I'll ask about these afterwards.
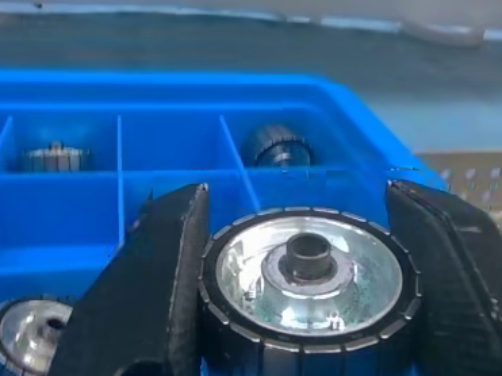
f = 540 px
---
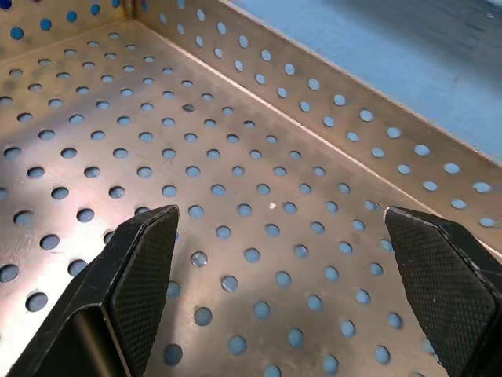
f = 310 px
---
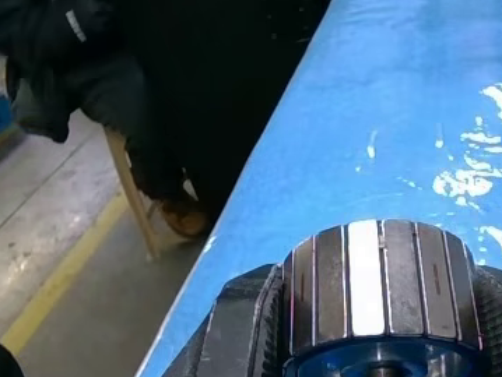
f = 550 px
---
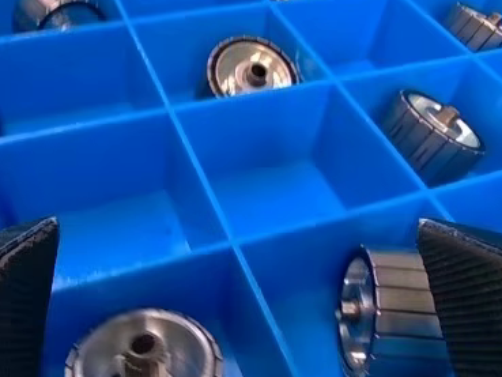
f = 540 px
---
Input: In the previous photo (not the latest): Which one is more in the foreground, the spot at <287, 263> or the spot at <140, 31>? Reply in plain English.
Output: The nearer one is the spot at <287, 263>.
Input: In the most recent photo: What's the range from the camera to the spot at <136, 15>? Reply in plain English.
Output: It's 218 millimeters away.
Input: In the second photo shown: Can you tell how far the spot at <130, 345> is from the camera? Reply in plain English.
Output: Somewhere near 63 millimeters.
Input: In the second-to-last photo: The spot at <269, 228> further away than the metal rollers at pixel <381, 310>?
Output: yes
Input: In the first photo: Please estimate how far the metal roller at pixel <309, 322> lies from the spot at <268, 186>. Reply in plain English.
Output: About 157 millimeters, straight-line.
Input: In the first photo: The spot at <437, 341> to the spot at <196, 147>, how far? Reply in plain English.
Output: Roughly 204 millimeters.
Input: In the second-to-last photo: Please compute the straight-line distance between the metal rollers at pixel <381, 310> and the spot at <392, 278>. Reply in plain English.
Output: About 7 millimeters apart.
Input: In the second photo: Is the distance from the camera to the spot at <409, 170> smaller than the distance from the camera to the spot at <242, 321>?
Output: no
